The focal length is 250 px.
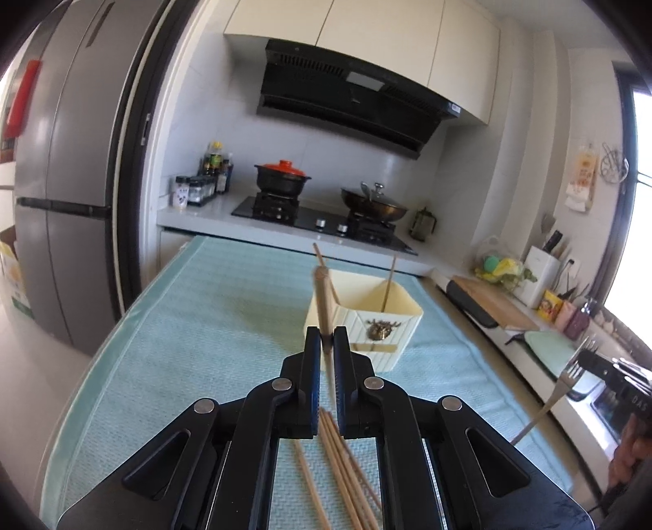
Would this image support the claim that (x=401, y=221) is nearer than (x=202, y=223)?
No

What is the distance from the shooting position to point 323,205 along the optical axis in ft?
4.389

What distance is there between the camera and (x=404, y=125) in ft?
3.478

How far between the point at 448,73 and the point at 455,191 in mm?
616

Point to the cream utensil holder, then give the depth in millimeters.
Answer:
[368, 321], 343 millimeters

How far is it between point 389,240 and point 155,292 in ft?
3.061

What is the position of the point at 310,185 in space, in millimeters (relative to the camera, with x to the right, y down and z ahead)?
(-71, -447, 1284)

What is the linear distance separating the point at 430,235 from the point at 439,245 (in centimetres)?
11.4

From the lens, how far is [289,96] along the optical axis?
3.107ft

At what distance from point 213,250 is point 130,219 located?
31.6cm

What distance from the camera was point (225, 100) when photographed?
101.2 centimetres

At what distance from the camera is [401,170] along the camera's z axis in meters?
1.307

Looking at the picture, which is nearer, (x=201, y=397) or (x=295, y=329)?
(x=201, y=397)

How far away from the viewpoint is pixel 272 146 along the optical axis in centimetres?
116.5

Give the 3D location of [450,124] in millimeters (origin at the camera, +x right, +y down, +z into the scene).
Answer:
(732, -844, 1151)

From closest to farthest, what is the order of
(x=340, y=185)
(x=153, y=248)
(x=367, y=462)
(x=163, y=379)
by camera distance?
(x=367, y=462) → (x=163, y=379) → (x=153, y=248) → (x=340, y=185)

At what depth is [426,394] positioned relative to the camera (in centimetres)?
37.3

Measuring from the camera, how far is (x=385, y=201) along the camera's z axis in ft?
3.299

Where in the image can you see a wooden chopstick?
(322, 300)
